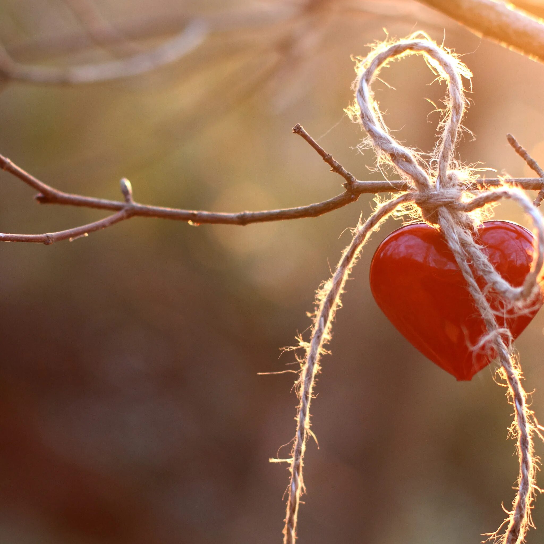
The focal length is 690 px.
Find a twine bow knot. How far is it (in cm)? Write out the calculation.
Location: (438, 202)
Edge pixels: (418, 207), (462, 196)
Span in pixels = √((462 - 418)² + (207 - 196)²) = 45 px
True span ≈ 1.1 cm
Depth = focal length · true span / span in pixels = 690 · 1.1 / 45 = 16.9 cm
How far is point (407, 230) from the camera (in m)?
0.17
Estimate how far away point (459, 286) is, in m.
0.17
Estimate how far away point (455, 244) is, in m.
0.17
